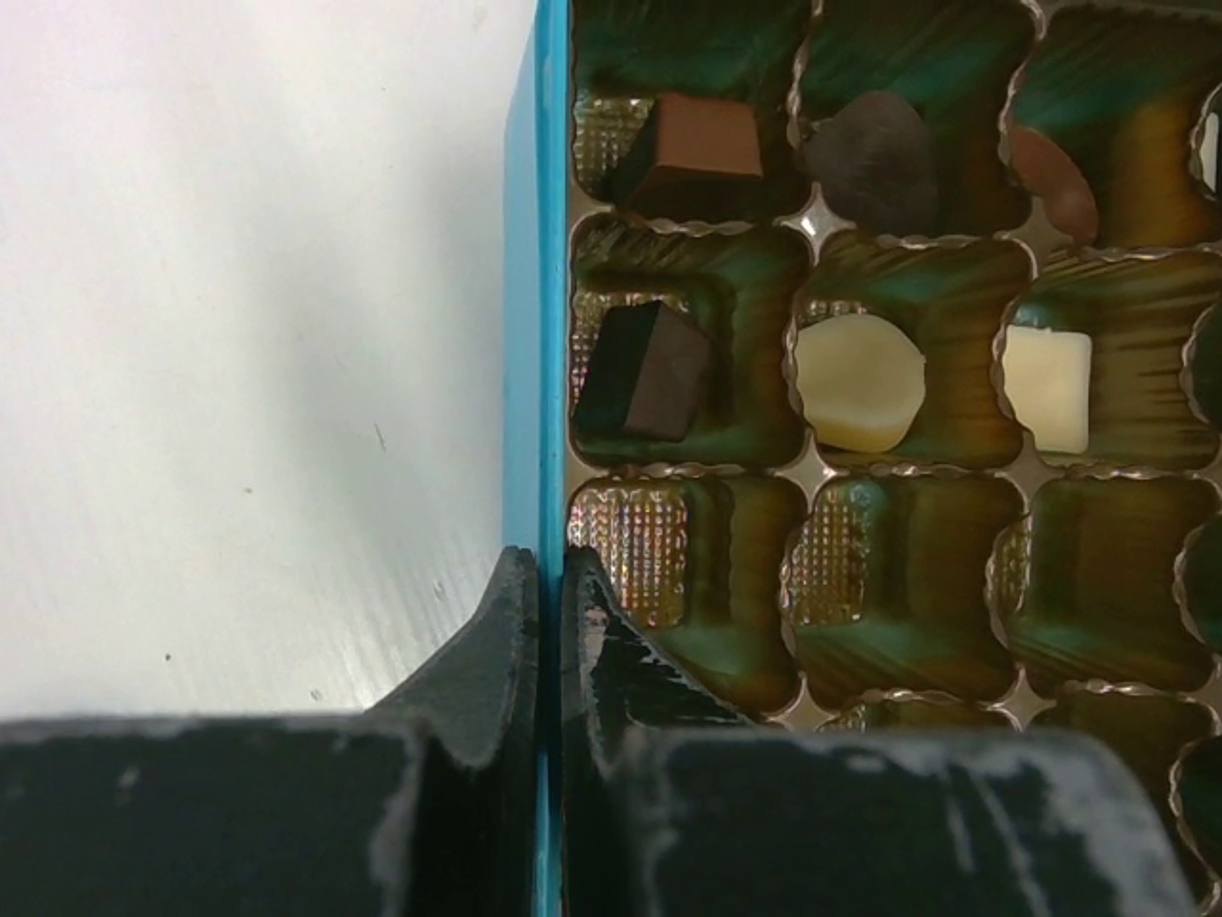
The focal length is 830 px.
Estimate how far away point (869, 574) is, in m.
0.196
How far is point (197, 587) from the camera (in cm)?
22.4
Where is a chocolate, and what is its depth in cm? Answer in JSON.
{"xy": [652, 352], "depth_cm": 17.9}
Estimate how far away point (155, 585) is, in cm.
22.5
